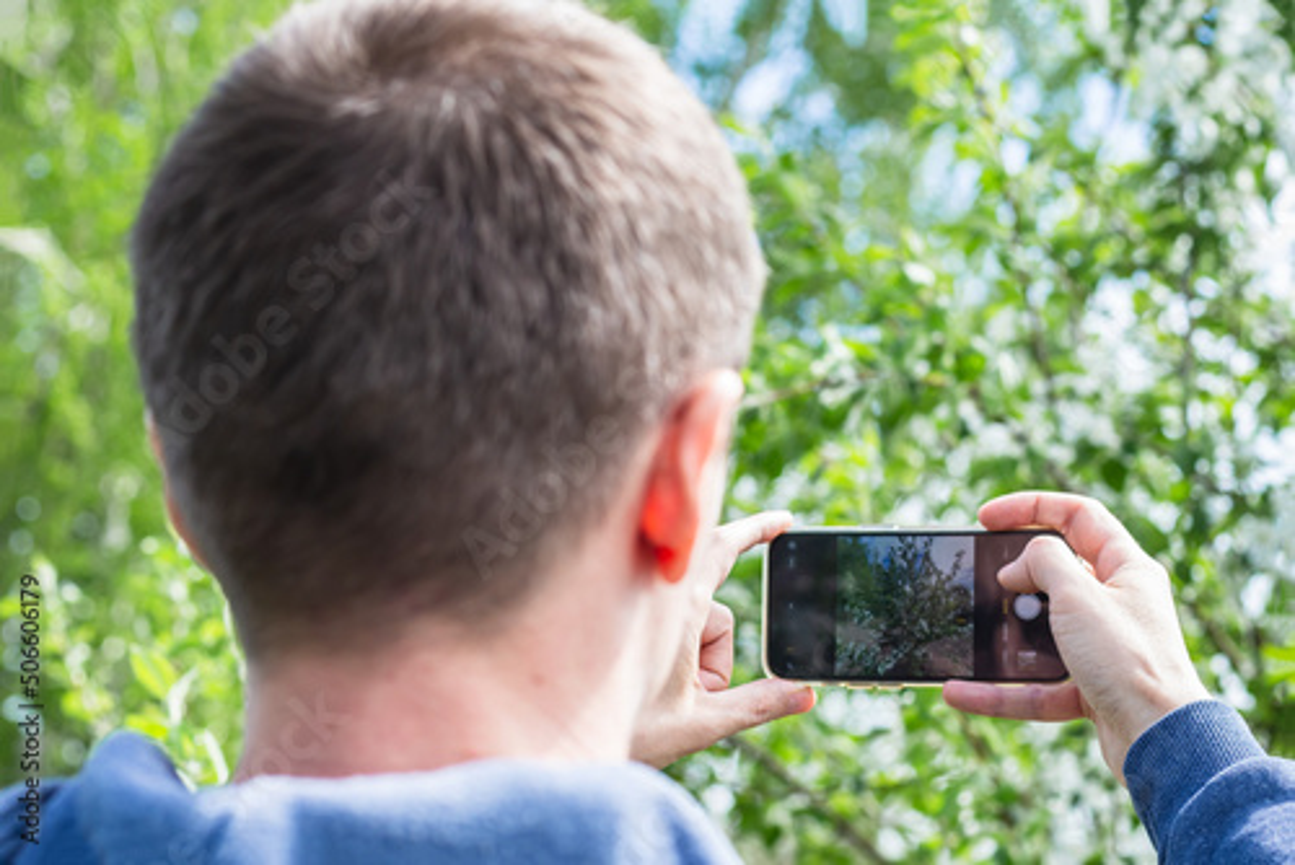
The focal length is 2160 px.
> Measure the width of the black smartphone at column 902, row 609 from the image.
About 7.4 cm, judging by the image.
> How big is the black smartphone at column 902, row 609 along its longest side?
About 13.4 cm, I think.
